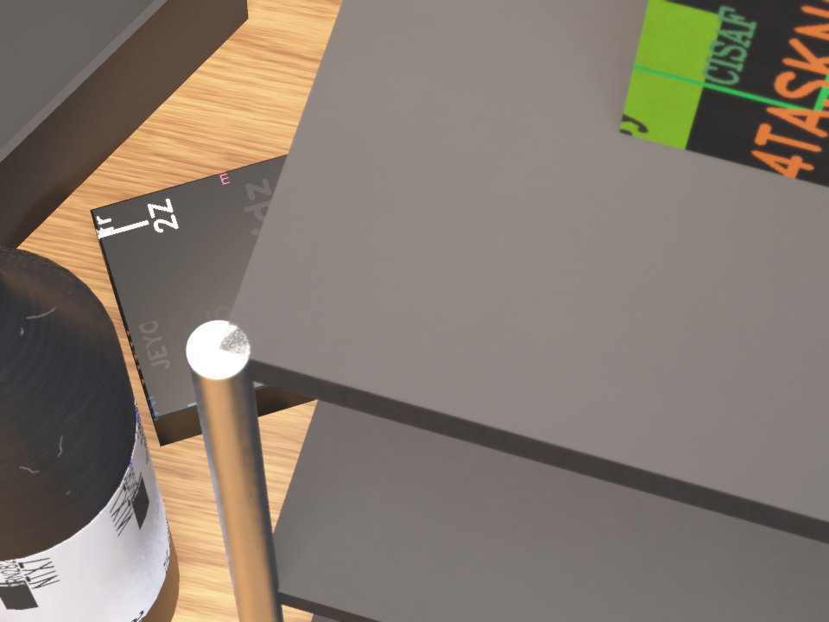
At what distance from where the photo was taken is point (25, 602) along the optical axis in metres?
0.616

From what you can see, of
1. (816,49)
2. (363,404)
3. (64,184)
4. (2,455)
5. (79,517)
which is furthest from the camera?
(64,184)

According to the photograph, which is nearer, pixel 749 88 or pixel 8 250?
pixel 749 88

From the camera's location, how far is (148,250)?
0.753m

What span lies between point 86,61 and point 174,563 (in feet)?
0.667

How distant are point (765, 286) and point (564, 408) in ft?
0.154

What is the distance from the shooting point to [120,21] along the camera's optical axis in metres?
0.816

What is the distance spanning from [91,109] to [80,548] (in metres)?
0.214

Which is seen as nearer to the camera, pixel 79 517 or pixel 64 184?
pixel 79 517

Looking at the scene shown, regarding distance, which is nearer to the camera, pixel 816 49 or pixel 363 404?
pixel 816 49

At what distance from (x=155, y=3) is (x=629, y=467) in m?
0.393

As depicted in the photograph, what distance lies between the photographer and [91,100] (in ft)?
2.478

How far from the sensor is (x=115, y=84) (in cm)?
76.2

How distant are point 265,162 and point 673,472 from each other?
383 millimetres

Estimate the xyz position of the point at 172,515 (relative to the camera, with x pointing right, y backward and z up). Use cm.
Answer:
(-8.2, -74.3, -6.9)

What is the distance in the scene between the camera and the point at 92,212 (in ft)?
2.487

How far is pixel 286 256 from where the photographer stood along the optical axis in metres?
0.422

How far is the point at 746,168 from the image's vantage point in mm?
432

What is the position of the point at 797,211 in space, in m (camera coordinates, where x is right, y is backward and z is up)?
(0.075, -0.429, 0.020)

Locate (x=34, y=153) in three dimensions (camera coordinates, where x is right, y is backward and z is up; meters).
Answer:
(-0.129, -0.745, 0.054)

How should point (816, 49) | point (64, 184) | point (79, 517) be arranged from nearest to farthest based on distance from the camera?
point (816, 49) → point (79, 517) → point (64, 184)

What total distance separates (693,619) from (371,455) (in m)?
0.093

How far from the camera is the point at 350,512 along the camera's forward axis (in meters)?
0.567
